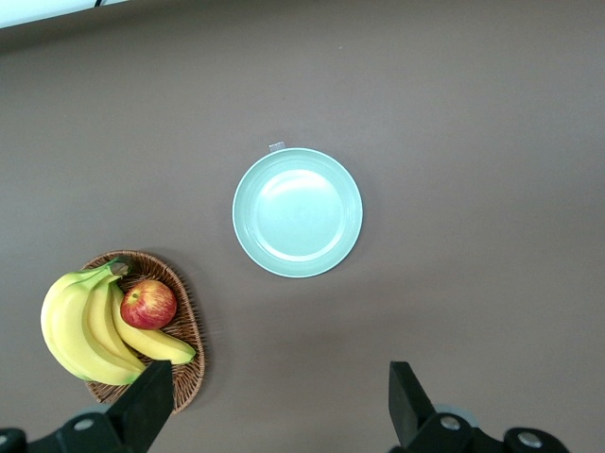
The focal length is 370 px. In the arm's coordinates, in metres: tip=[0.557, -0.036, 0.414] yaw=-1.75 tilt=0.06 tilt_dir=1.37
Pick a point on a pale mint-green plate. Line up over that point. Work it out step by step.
Pale mint-green plate: at (297, 202)
Where the gripper would land: (316, 247)
Error right in the image: about -0.029 m
Error up in the image: about 0.070 m
Image right, in the arm's axes = (cos(yaw), sin(yaw)) = (cos(-1.75), sin(-1.75)) = (-0.178, -0.984)
Image up, in the arm's axes = (-sin(yaw), cos(yaw)) = (0.984, -0.178)
Move = error right * image right + error up * image up = -0.029 * (-0.178, -0.984) + 0.070 * (0.984, -0.178) = (0.074, 0.016) m
Target = tip + move = (0.557, -0.036) + (0.074, 0.016) = (0.631, -0.020) m
Distance to move = sqrt(0.074^2 + 0.016^2) = 0.076 m
Already lined up (within 0.02 m)? 0.076 >= 0.02, so no
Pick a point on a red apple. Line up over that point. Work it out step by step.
Red apple: at (147, 307)
Where the gripper would land: (316, 247)
Error right in the image: about -0.243 m
Error up in the image: about -0.078 m
Image right, in the arm's axes = (cos(yaw), sin(yaw)) = (cos(-1.75), sin(-1.75)) = (-0.178, -0.984)
Image up, in the arm's axes = (-sin(yaw), cos(yaw)) = (0.984, -0.178)
Move = error right * image right + error up * image up = -0.243 * (-0.178, -0.984) + (-0.078) * (0.984, -0.178) = (-0.033, 0.253) m
Target = tip + move = (0.557, -0.036) + (-0.033, 0.253) = (0.524, 0.217) m
Distance to move = sqrt((-0.033)^2 + 0.253^2) = 0.255 m
Already lined up (within 0.02 m)? 0.255 >= 0.02, so no
